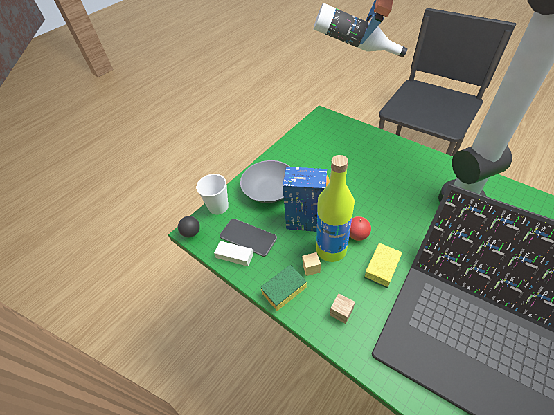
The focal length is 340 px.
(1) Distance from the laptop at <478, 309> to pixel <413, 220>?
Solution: The Euclidean distance from pixel <413, 220> to the laptop at <478, 309> measures 260 mm.
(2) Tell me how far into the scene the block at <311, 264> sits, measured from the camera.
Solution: Measured from the camera, the block at <311, 264> is 789 mm away.
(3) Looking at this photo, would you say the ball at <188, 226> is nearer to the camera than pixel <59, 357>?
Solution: no
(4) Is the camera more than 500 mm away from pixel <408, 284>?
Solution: yes
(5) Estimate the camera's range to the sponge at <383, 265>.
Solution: The depth at the sponge at <383, 265> is 780 mm.
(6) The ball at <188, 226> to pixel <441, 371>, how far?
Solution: The ball at <188, 226> and pixel <441, 371> sit about 641 mm from each other.
